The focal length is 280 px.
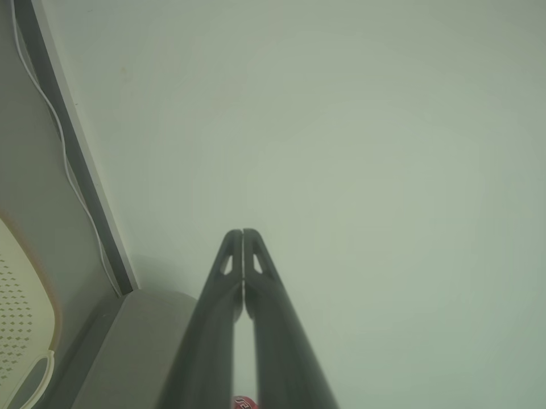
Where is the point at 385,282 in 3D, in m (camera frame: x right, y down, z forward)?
(0.363, 0.250, 0.912)

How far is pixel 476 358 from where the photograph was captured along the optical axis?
107.7cm

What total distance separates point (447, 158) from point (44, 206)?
98.8 centimetres

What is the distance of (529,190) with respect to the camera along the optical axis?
0.766 metres

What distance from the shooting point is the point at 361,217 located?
2.637 ft

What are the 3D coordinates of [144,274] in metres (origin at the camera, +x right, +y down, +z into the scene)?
(-0.435, 0.236, 0.898)

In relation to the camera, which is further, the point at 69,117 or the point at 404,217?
the point at 404,217

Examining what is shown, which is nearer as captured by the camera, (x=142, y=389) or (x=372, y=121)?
(x=142, y=389)

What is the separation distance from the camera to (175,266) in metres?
0.881

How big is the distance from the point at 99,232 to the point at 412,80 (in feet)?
3.033

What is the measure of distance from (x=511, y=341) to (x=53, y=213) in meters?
1.548

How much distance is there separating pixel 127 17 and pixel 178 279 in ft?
2.417

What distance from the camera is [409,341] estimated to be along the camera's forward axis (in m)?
1.042

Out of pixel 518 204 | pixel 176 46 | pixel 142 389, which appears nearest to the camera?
pixel 142 389

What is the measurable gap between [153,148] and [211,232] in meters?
0.286

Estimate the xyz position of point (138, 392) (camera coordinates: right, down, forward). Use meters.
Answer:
(-0.271, 0.384, 0.516)

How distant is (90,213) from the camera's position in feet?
2.517

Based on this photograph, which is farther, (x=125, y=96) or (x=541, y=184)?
(x=541, y=184)

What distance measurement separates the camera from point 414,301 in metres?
0.949

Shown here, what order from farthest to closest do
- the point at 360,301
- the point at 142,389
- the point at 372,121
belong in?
the point at 360,301
the point at 372,121
the point at 142,389

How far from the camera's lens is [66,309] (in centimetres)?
63.2

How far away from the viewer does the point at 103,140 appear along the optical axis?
0.683 m

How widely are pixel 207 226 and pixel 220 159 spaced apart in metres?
0.213
